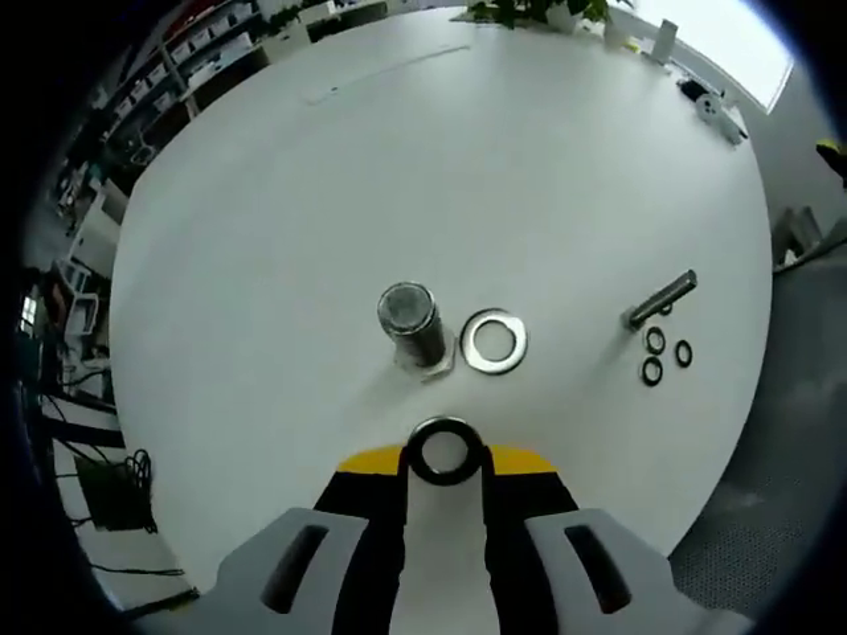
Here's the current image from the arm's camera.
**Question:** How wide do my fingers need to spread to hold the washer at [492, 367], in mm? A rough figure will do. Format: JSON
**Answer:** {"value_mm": 37}

